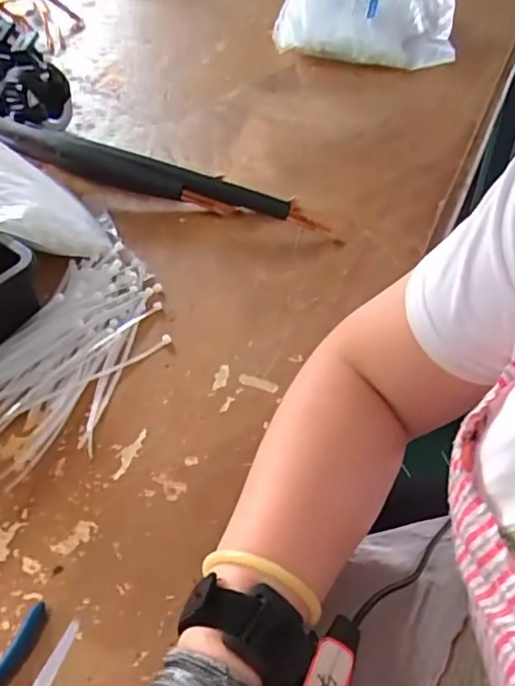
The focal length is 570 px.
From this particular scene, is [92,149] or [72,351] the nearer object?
[72,351]

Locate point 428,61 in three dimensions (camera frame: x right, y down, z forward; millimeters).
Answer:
(215, -352, 731)

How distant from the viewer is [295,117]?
2.260 ft

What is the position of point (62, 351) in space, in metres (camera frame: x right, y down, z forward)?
(-0.161, 0.008, 0.481)

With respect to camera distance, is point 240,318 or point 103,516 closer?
point 103,516

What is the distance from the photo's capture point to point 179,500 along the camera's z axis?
40.1 centimetres

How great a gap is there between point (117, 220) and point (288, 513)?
38.0 cm

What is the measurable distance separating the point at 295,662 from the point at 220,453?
0.534ft

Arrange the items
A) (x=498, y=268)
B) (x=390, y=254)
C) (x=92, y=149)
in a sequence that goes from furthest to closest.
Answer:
1. (x=92, y=149)
2. (x=390, y=254)
3. (x=498, y=268)

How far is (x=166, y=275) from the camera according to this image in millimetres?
533

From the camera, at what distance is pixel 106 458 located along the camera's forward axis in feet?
1.395

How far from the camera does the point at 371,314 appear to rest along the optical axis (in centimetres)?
37.3

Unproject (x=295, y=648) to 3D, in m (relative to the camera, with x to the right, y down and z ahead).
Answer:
(0.019, 0.158, 0.289)

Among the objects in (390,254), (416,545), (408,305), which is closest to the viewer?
(408,305)

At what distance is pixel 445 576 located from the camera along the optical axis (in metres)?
0.427

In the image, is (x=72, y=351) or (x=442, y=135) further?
(x=442, y=135)

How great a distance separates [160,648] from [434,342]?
0.243 meters

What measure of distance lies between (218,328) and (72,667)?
0.893ft

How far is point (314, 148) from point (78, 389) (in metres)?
0.375

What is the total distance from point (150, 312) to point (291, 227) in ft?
0.524

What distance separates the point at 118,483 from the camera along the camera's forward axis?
1.352 ft

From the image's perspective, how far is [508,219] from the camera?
0.276 meters

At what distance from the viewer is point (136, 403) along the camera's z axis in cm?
45.0
